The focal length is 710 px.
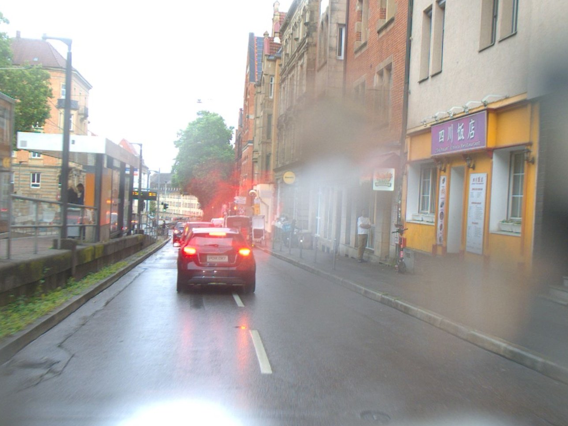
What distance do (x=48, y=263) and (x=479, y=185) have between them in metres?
9.44

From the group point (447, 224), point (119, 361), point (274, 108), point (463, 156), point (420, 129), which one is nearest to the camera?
point (119, 361)

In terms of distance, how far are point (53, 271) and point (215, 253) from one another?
3.89 metres

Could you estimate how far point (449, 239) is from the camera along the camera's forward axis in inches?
705

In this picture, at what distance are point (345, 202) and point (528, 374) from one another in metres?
23.2

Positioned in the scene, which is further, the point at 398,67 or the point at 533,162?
the point at 398,67

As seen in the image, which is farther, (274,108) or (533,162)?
(274,108)

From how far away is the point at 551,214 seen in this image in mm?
13068

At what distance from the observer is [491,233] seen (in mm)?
15233

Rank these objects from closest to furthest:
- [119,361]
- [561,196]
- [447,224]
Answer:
[119,361] → [561,196] → [447,224]

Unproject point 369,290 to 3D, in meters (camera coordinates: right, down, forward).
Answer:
(1.90, 1.64, 15.72)

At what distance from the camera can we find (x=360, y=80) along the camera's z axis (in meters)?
29.0

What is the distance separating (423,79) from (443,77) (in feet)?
6.78

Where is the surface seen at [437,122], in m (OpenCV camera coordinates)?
(4.13, -2.32, 19.20)

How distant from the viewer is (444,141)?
17.8m

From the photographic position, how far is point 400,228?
21480 mm

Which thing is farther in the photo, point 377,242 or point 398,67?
point 377,242

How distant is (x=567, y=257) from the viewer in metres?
13.1

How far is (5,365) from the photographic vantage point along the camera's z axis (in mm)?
7480

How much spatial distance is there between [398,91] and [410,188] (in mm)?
3654

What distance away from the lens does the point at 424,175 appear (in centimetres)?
2133

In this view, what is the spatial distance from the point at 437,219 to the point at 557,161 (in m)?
5.76

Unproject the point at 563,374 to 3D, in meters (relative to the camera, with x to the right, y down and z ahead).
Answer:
(2.88, 1.58, 7.34)
